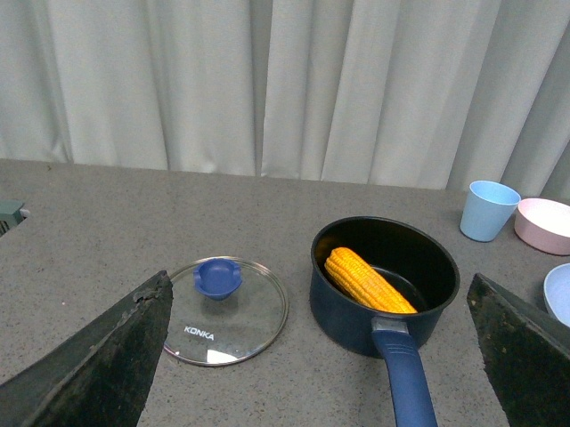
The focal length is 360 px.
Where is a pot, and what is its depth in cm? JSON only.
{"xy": [412, 261], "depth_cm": 47.1}
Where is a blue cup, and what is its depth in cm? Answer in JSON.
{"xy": [492, 202], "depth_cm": 54.5}
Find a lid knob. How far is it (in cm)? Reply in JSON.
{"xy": [218, 275], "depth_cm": 42.2}
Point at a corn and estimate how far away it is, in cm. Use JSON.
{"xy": [351, 271], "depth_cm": 43.1}
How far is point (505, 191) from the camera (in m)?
0.591
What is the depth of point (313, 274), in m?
0.410
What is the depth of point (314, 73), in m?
0.631
